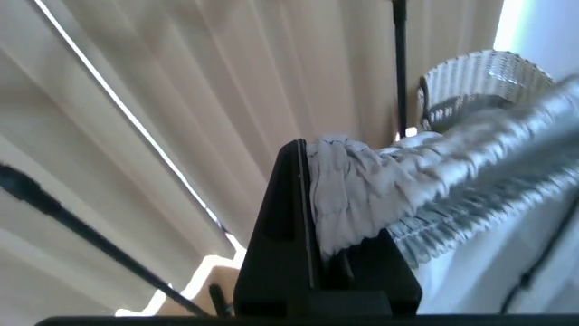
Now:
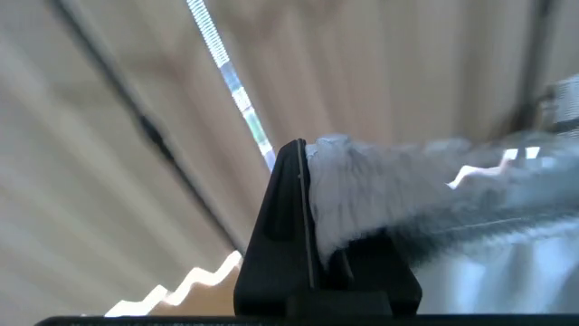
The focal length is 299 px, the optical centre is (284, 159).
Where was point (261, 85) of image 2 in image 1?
[154, 103]
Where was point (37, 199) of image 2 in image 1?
out of view
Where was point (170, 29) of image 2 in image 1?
[26, 51]
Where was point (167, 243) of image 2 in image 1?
[78, 287]
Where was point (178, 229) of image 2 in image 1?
[88, 270]
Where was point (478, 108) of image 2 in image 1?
[370, 99]
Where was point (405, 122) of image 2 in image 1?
[310, 120]
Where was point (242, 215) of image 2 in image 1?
[162, 238]
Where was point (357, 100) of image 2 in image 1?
[260, 105]
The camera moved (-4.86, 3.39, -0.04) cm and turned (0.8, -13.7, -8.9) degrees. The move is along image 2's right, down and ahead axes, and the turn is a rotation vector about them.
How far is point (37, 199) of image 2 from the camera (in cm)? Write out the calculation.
In image 1: out of view, so can't triangulate
Estimated depth ≈ 84.7 cm
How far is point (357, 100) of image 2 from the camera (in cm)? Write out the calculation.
In image 1: (260, 105)
Lens distortion: small
Without the rotation = (260, 105) rotated by (-0.8, 13.7, 8.9) degrees = (340, 111)
Shift in x = 340 − 357 = -17 px
Pixels from centre = 340 − 284 = 56 px
Depth = (focal length × move right − pixels from centre × move ahead) / shift = (299 × (-4.86) − 56 × (-0.04)) / (-17) = (-1453.14 − (-2.24)) / (-17) = -1450.9 / (-17) = 85.3 cm
